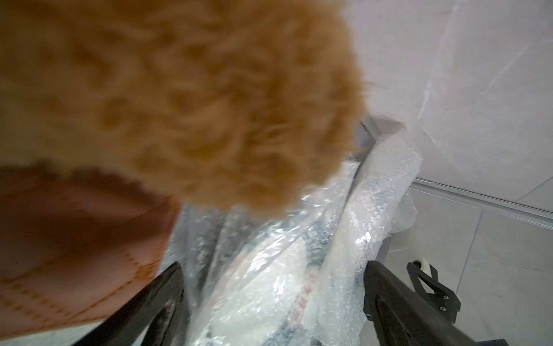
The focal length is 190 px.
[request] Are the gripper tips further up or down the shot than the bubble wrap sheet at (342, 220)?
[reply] down
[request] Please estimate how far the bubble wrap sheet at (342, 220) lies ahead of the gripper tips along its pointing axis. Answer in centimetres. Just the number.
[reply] 15.2
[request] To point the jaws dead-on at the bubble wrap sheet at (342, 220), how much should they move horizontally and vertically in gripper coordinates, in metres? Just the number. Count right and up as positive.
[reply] 0.096, -0.097
